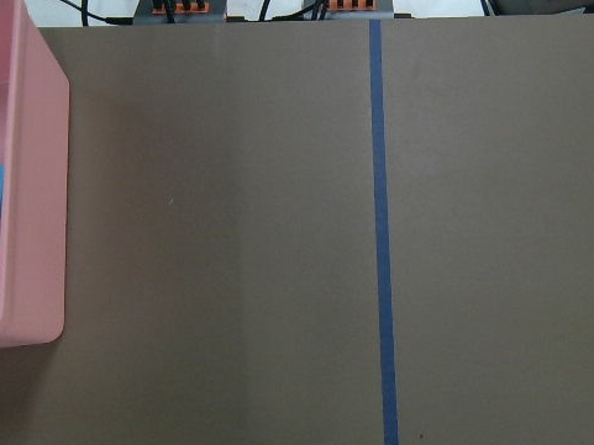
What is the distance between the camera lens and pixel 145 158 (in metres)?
0.467

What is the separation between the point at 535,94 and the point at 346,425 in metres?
0.307

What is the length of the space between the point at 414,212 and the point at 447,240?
3.4 centimetres

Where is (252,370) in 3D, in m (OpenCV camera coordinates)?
(-0.032, 0.107, 0.410)

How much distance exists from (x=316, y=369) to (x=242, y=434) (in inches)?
2.67

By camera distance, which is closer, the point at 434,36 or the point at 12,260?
the point at 12,260

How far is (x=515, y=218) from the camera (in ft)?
1.430

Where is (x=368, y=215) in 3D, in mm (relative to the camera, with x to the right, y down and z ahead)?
(56, -6, 443)

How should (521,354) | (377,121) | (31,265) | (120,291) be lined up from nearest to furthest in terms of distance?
(31,265) → (521,354) → (120,291) → (377,121)

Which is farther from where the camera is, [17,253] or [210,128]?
[210,128]

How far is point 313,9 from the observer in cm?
54.7

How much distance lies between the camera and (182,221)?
449mm

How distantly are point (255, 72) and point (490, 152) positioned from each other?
0.679 feet

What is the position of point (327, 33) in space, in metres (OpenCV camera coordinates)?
(0.027, -0.164, 0.497)

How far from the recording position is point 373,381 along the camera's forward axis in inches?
15.88

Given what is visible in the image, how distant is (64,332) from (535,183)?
0.376m

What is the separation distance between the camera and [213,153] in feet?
1.528

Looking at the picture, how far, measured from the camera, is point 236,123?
1.553ft

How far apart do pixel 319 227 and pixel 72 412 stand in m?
0.221

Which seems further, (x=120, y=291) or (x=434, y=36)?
(x=434, y=36)

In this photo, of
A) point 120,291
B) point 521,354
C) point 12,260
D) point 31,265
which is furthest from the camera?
point 120,291

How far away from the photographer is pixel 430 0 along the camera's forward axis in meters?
0.630

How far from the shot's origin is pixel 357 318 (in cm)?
41.8
